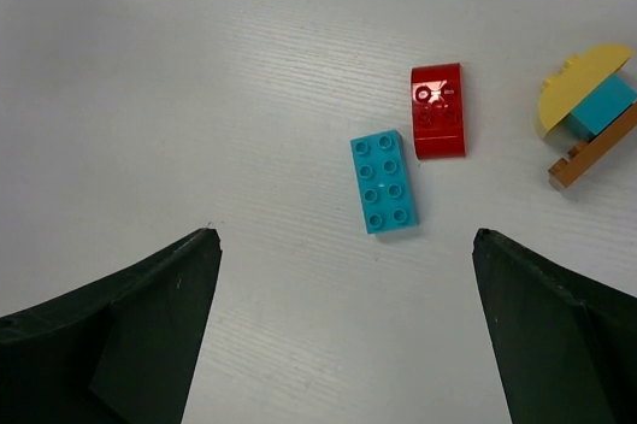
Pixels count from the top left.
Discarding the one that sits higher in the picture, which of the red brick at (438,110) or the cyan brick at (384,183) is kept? The cyan brick.
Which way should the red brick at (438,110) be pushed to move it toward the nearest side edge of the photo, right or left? Right.
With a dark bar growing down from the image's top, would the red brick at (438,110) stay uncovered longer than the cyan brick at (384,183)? No.
